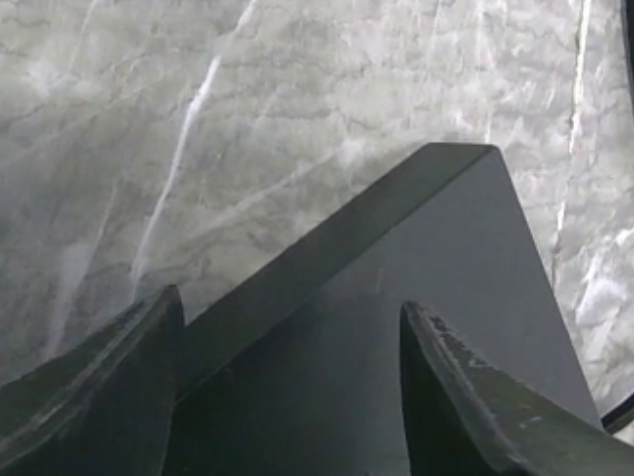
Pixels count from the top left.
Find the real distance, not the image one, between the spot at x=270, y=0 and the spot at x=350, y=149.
roughly 4.0 centimeters
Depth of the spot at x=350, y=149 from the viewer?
roughly 18.9 centimeters
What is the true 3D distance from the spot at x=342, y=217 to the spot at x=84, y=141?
roughly 6.2 centimeters
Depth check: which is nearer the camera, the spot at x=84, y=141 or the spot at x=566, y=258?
the spot at x=84, y=141
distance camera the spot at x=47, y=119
roughly 14.9 centimeters
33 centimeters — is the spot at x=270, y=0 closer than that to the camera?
yes
